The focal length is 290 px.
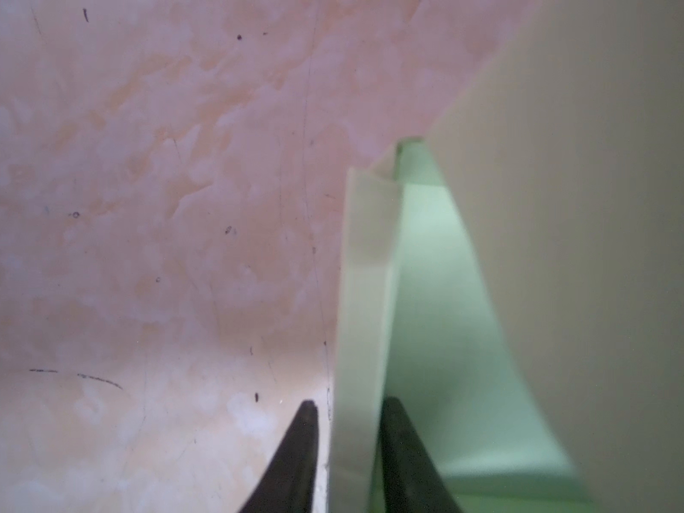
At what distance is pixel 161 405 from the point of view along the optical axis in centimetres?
14.4

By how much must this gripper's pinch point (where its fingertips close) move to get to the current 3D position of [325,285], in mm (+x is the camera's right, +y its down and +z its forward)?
(-10, -37, 47)

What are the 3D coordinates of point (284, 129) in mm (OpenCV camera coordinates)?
(-28, -59, 144)

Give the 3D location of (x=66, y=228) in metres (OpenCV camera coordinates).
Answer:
(-0.137, -0.013, 0.148)

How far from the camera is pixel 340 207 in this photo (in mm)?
142

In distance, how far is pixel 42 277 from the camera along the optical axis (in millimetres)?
148

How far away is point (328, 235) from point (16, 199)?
0.159 m

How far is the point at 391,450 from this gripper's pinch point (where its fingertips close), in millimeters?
24

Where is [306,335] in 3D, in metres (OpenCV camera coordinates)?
(-0.017, 0.036, 0.141)

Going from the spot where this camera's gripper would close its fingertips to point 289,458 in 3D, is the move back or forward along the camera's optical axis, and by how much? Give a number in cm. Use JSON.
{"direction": "back", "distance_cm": 2.5}

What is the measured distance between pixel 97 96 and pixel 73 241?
0.070 meters

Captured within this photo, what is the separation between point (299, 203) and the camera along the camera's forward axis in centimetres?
14.3

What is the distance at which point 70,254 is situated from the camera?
14.8 centimetres

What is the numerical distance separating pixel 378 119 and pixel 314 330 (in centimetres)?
10.1

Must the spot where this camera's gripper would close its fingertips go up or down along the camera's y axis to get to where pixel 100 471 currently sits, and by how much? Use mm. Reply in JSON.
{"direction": "down", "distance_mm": 48}

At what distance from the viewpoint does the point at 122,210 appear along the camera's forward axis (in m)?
0.147

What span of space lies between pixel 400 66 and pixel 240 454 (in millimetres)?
193

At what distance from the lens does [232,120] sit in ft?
0.476

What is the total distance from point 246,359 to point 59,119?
0.148m

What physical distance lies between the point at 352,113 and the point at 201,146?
0.077 m

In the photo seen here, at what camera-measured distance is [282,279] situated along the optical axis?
14.2 cm

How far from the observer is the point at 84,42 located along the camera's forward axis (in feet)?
0.491
